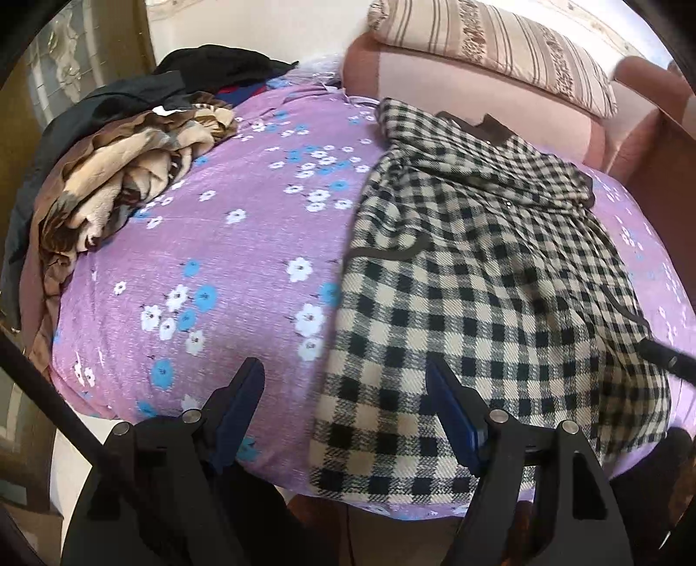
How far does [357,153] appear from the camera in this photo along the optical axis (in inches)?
14.83

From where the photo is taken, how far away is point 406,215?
10.22 inches

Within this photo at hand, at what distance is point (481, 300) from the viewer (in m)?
0.189

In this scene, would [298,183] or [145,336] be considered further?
[298,183]

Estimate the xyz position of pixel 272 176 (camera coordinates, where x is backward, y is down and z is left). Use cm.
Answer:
(-33.3, -15.5, 10.0)

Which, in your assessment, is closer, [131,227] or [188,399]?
[188,399]

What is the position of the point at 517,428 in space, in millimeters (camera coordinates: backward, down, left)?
(-65, 45, -56)

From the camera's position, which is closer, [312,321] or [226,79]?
[312,321]

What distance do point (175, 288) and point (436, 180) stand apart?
31.2cm

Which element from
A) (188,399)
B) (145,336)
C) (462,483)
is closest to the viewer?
(462,483)

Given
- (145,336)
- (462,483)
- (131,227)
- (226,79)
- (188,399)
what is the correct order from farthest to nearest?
(226,79), (131,227), (145,336), (188,399), (462,483)

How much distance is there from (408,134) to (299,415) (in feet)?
1.213

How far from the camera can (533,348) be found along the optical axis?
0.538 feet

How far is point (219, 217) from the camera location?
11.09 inches

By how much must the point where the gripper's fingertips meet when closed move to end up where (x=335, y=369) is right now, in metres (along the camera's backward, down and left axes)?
(-0.027, 0.013, 0.006)

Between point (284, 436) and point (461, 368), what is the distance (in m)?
0.127

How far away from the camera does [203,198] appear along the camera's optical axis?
309mm

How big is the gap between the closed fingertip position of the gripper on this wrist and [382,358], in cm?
4.3

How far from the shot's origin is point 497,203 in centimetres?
30.3

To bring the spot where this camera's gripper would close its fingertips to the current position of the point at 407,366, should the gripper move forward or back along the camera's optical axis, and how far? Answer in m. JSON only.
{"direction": "forward", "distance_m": 0.033}

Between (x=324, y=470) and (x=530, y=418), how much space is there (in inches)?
5.75

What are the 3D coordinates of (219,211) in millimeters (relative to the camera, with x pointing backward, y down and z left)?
(-288, -95, 154)

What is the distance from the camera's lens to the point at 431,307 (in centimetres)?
18.7

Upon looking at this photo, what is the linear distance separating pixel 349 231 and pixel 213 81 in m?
0.654

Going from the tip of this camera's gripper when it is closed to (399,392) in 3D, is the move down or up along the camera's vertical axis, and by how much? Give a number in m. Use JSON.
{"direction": "down", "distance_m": 0.028}

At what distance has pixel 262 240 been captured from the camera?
25.8 cm

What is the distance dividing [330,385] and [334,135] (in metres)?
0.425
